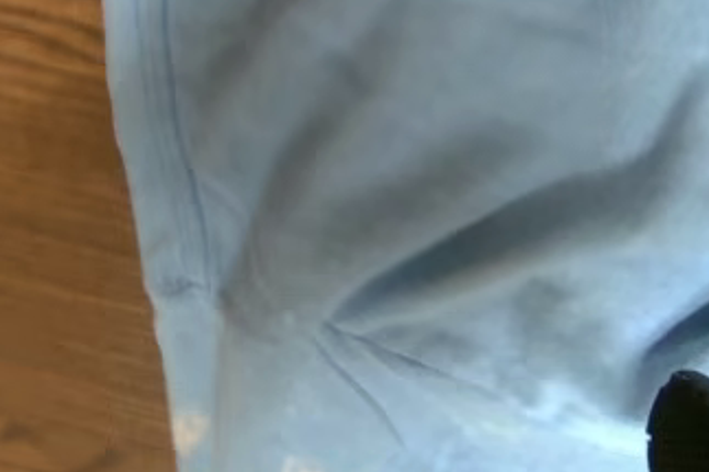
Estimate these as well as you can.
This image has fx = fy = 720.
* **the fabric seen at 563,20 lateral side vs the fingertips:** right
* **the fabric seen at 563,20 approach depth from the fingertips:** 96 mm
